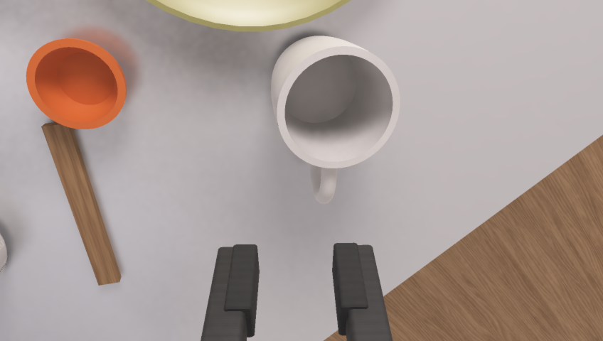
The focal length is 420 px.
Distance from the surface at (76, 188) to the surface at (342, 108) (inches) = 7.8 inches
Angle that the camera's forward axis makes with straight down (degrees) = 27 degrees
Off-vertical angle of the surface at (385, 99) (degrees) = 0 degrees
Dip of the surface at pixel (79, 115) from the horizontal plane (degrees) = 73 degrees
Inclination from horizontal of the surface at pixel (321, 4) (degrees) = 34 degrees
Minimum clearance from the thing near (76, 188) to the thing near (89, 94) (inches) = 0.3 inches
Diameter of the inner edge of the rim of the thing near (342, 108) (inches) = 2.5 inches
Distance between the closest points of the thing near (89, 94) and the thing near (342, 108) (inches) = 3.5 inches
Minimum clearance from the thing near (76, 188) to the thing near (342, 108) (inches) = 5.3 inches
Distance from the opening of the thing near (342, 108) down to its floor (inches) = 2.5 inches
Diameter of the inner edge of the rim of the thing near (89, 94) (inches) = 1.8 inches
